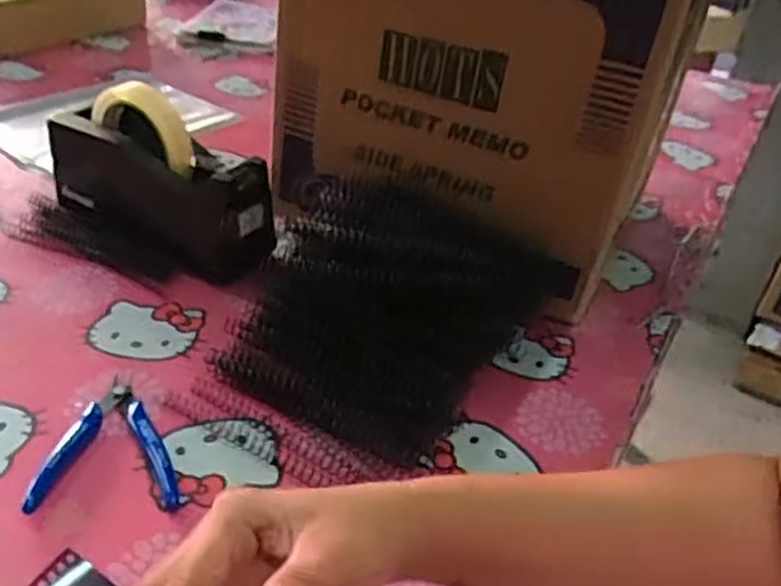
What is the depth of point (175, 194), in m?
0.624
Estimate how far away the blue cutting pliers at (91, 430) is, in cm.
49.5
